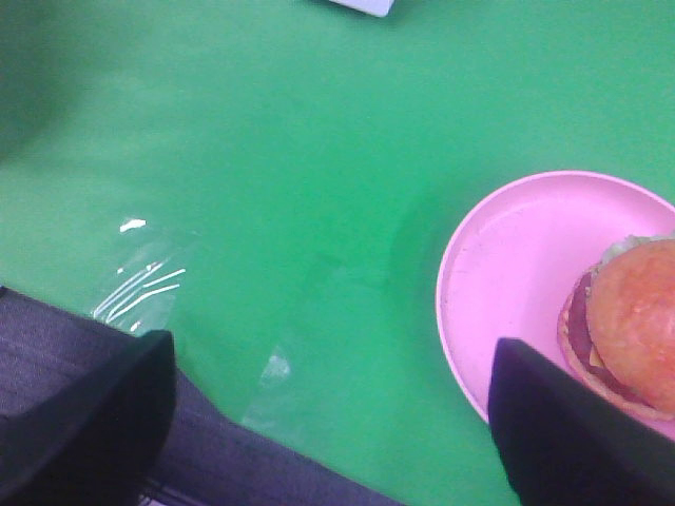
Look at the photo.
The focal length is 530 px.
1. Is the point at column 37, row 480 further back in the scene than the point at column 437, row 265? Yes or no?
no
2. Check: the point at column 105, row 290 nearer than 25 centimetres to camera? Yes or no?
no
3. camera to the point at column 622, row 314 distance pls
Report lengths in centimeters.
30.2
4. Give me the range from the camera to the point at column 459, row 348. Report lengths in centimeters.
36.7
